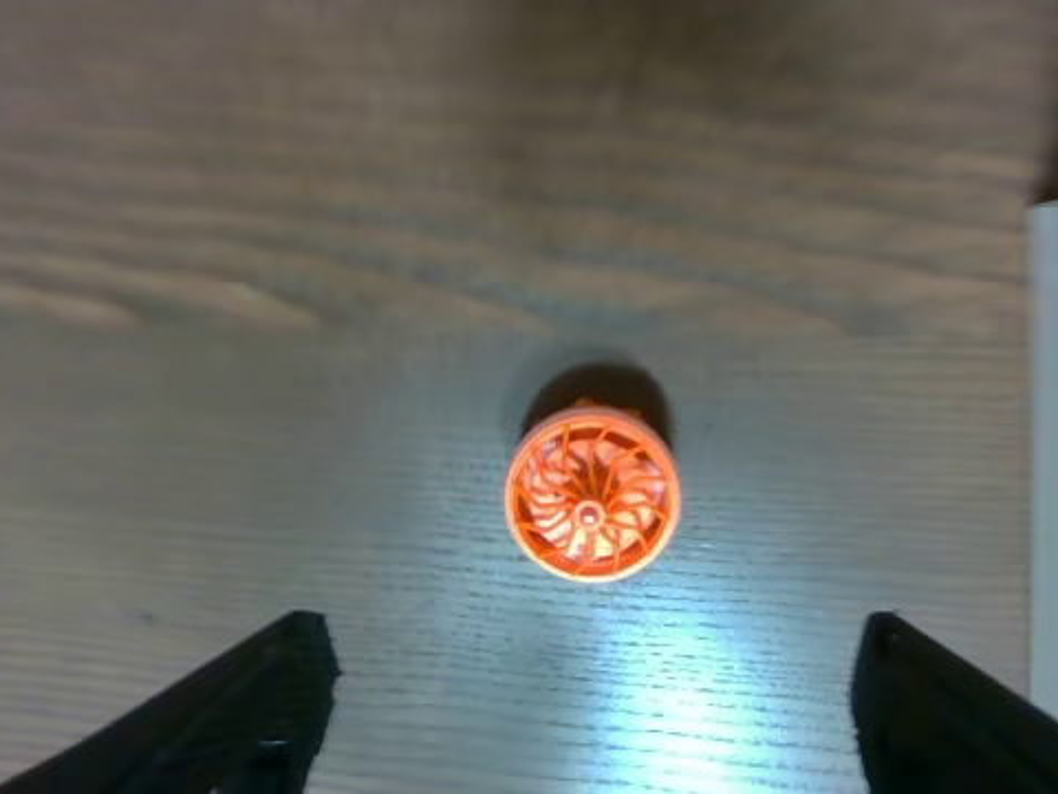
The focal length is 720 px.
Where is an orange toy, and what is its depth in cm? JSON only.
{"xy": [591, 477], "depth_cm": 20.3}
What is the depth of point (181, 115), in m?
0.21
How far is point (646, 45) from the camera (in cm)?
20.5
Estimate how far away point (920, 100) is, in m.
0.20
